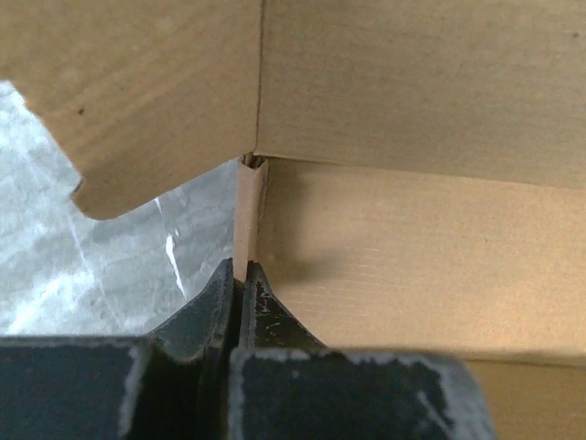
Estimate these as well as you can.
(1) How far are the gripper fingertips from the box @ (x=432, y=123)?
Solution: Distance is 81 millimeters.
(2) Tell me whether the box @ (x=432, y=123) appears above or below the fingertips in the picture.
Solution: The box @ (x=432, y=123) appears above the fingertips in the picture.
